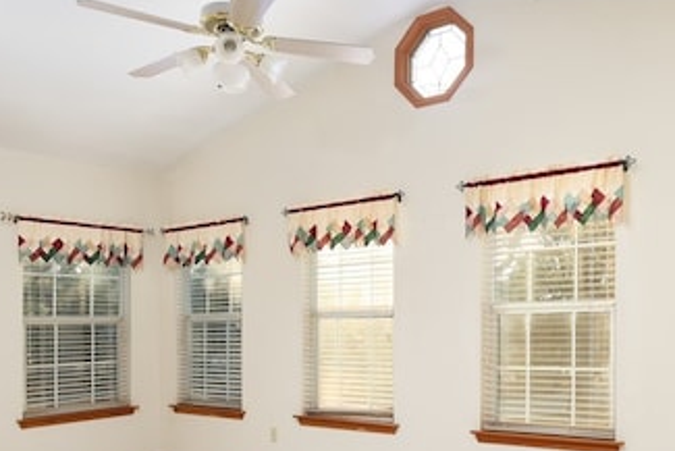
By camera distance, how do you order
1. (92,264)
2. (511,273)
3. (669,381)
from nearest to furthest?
(669,381) < (511,273) < (92,264)

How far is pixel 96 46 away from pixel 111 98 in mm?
683

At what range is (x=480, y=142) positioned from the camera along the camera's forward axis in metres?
4.52

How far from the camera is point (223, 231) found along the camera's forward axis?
6.03 metres

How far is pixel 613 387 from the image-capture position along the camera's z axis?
151 inches

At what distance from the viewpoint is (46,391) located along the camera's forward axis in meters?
5.89

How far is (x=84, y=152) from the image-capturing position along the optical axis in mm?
6084

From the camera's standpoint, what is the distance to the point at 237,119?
6036 mm

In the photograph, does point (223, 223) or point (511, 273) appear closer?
point (511, 273)

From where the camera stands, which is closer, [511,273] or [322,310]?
[511,273]

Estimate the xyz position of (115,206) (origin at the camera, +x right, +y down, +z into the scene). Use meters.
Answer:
(-1.79, -0.13, 6.40)

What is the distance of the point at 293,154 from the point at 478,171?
1655mm

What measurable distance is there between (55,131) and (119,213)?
97 centimetres

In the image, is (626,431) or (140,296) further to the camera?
(140,296)

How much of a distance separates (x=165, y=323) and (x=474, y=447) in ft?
10.5

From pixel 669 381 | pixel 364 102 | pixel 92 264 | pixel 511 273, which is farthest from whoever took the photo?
pixel 92 264

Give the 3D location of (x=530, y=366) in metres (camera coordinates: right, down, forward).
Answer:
(1.17, 0.86, 4.23)

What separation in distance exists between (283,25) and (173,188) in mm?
2365

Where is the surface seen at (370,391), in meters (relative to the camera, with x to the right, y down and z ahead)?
(0.24, 1.17, 5.05)

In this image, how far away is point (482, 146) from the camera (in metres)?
4.51

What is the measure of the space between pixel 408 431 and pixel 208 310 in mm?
2267

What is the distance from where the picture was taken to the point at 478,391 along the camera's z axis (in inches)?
172

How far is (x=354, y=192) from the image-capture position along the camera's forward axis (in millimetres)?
5192
